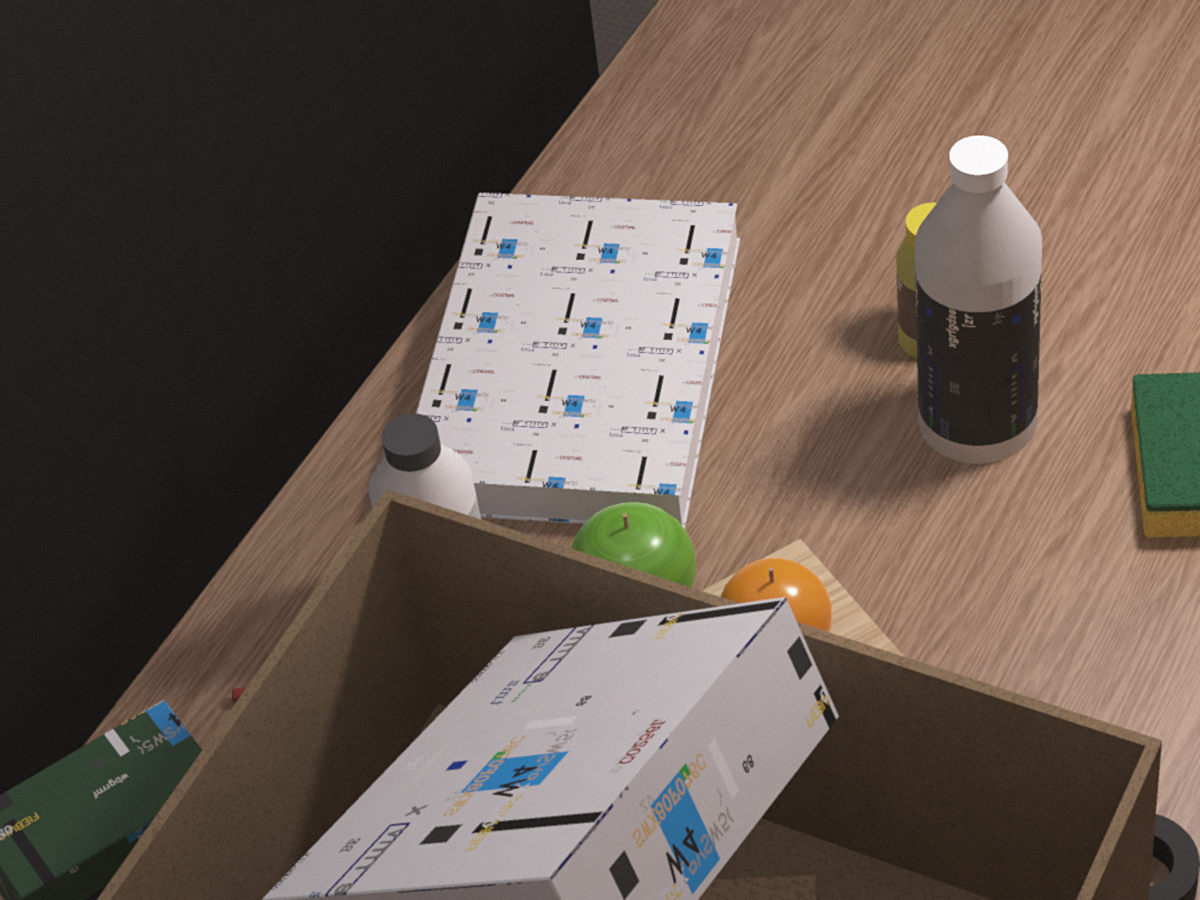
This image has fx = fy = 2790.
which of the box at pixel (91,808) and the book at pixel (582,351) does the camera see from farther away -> the book
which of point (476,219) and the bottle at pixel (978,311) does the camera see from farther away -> point (476,219)
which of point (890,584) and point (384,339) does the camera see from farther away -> point (384,339)
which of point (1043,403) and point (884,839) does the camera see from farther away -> point (1043,403)
